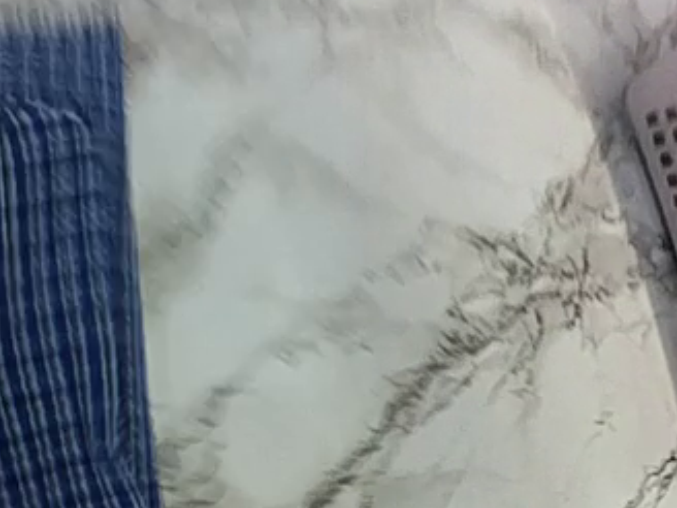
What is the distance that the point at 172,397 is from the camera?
0.634 ft

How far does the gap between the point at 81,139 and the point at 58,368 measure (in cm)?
6.5

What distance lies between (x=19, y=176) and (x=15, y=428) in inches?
2.71

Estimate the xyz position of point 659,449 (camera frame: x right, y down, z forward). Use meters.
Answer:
(0.165, 0.096, 0.320)

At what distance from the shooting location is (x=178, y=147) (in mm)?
204

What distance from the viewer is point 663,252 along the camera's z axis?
335 mm

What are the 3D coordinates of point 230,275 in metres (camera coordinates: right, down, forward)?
(-0.033, 0.006, 0.208)

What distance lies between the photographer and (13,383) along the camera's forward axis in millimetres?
169

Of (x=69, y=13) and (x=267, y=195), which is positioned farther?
(x=267, y=195)

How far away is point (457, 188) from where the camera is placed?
0.855 feet

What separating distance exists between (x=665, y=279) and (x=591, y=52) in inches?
4.73

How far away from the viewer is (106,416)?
182 mm

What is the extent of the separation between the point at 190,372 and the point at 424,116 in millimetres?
128

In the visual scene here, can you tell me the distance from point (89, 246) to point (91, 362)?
0.106 ft

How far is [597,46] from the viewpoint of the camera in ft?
1.070

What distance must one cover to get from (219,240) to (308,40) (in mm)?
79

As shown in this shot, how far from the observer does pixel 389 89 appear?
0.249 metres

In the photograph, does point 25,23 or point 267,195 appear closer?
point 25,23

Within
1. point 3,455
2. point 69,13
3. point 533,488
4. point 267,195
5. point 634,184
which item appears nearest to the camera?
point 3,455

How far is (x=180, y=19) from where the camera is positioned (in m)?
0.209

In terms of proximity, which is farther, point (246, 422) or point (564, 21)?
point (564, 21)

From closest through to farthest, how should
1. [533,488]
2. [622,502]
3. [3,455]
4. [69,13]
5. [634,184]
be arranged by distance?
[3,455], [69,13], [533,488], [622,502], [634,184]

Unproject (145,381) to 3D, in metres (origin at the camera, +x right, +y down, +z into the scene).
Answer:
(-0.055, 0.036, 0.190)
